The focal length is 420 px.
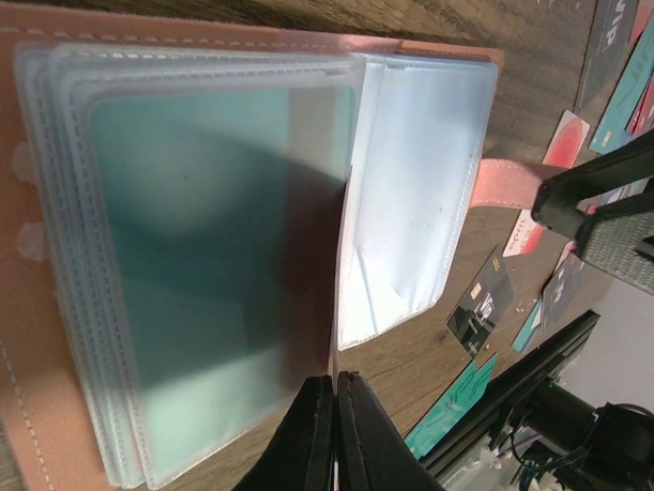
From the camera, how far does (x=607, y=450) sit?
428 millimetres

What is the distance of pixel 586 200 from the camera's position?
0.510 ft

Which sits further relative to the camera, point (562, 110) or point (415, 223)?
point (562, 110)

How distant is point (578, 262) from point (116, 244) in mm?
428

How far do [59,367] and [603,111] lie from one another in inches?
12.19

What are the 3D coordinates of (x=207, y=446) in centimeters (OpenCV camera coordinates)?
(-3.1, 5.2, 10.7)

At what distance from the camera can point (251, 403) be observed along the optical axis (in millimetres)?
116

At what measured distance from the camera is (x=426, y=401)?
0.262 metres

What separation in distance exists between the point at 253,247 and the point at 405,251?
0.217 ft

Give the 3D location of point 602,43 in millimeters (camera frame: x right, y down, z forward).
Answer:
(141, -104, 211)

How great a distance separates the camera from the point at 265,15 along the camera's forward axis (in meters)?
0.084

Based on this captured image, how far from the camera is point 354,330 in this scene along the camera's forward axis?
144 millimetres

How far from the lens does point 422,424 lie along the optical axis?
27.4cm

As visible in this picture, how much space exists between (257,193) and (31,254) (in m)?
0.042

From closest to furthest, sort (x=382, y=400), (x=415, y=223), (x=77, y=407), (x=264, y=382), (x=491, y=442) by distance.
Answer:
(x=77, y=407), (x=264, y=382), (x=415, y=223), (x=382, y=400), (x=491, y=442)

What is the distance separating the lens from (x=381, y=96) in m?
0.108

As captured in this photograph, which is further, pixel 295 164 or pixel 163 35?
pixel 295 164

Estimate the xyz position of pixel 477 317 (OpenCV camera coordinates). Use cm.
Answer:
(9.4, 4.5, 25.9)

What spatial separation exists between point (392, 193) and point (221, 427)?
0.081 metres

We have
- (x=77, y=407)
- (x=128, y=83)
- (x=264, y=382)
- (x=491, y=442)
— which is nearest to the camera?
(x=128, y=83)

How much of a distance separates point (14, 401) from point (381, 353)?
5.44 inches

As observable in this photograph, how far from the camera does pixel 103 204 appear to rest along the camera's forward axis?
0.068m

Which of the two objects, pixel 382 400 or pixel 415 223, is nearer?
pixel 415 223
